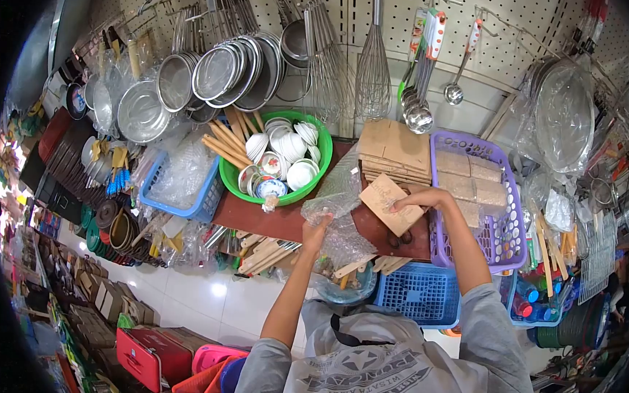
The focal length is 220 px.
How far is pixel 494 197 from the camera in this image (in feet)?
1.752

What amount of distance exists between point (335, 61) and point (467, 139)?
53.4cm

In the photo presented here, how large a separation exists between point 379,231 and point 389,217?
18.7cm

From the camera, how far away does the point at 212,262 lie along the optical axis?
3.462ft

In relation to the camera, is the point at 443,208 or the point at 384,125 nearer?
the point at 443,208

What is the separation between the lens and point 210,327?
1.269 meters

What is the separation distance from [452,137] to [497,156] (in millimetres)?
198

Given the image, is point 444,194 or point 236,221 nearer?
point 444,194

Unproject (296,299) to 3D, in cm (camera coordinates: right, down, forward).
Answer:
(-4.1, 21.7, 43.7)

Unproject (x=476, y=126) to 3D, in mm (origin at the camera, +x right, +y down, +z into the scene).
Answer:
(558, -243, 598)

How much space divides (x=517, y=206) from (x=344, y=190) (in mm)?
560

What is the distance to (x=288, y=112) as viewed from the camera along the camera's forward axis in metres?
0.770

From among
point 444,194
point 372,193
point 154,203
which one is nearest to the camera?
point 444,194

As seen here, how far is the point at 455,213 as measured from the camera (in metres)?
0.386

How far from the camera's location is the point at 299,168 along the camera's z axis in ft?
2.052

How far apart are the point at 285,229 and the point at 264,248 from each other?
0.382 m

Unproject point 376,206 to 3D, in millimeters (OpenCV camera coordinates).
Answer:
(138, 24, 487)

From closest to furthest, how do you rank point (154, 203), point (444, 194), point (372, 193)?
point (444, 194), point (372, 193), point (154, 203)

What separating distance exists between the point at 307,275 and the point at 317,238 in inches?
3.77

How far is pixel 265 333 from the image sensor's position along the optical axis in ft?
1.261

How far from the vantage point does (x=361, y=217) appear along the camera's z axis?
0.665m

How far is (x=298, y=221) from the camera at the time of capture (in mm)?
688
